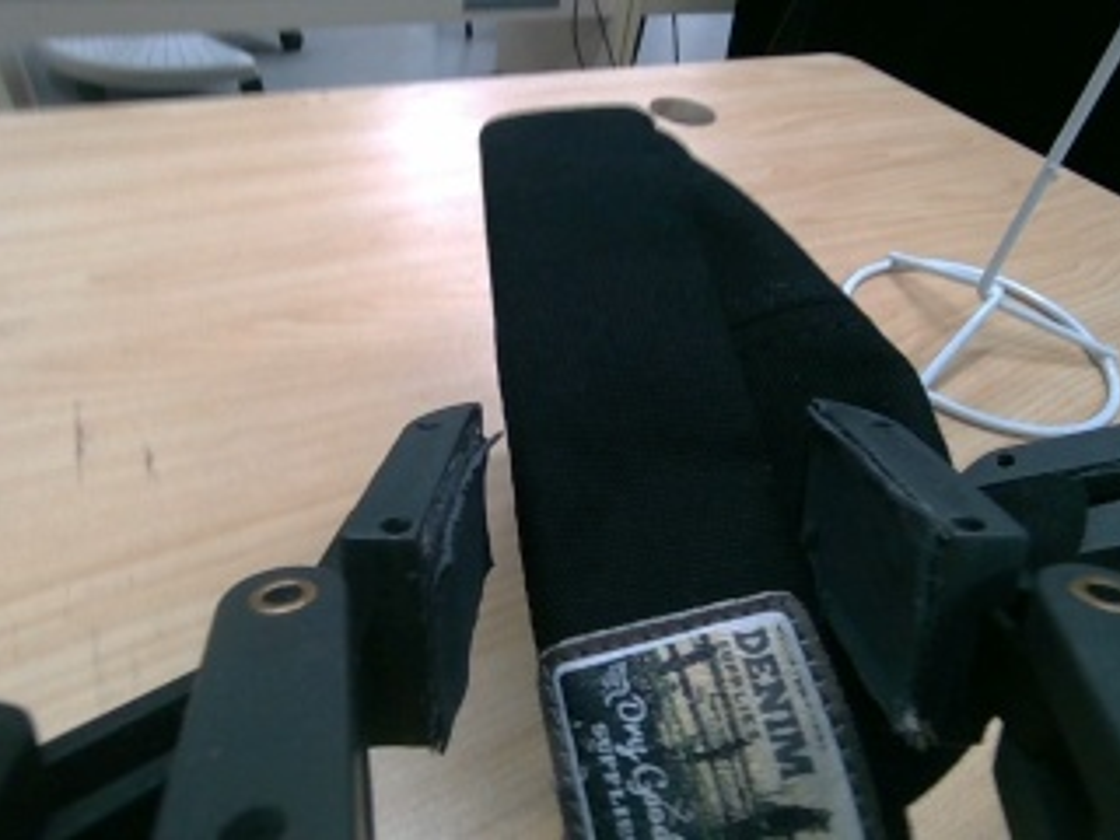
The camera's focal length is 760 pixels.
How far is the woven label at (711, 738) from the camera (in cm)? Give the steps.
True size ~ 3.2 cm
Edges: (554, 774), (844, 709)
Size in pixels = sqrt((844 - 554)**2 + (774 - 709)**2) = 297 px
Distance = focal length * true size / size in pixels = 760 * 3.2 / 297 = 8.2 cm
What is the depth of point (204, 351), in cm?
30.2
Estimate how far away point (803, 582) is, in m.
0.098
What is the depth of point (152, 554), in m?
0.234
